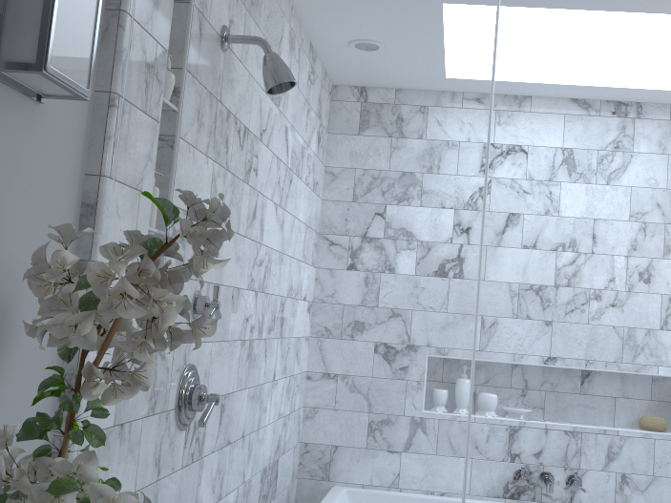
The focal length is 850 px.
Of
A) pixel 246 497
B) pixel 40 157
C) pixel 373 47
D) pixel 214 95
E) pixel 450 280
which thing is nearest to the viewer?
pixel 40 157

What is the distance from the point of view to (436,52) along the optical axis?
254 inches

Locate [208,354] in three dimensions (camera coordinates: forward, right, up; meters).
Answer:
(4.91, -0.72, -0.59)

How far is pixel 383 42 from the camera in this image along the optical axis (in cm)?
651

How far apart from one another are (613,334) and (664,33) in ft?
8.13

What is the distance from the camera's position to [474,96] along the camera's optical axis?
6725 mm

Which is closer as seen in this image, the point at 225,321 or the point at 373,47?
the point at 225,321

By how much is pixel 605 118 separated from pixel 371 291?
2254 millimetres

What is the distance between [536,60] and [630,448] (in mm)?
3048

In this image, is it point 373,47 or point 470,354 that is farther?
point 373,47

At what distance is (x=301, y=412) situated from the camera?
5.85 m

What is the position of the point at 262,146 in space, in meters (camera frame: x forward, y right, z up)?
(5.86, -0.50, 0.72)

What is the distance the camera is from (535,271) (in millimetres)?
5959

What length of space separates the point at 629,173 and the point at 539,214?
746mm

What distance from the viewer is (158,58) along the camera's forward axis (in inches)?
214

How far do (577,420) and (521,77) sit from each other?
106 inches

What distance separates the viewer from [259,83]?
5.96m

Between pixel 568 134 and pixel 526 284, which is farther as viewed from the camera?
pixel 568 134

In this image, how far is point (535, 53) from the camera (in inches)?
259

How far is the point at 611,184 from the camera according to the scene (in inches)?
242

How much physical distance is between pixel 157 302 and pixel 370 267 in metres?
5.19

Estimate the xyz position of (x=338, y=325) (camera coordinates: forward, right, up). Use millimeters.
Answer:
(6129, 23, -537)

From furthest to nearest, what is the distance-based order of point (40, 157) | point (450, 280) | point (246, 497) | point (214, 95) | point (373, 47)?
point (373, 47) > point (450, 280) > point (214, 95) > point (246, 497) > point (40, 157)
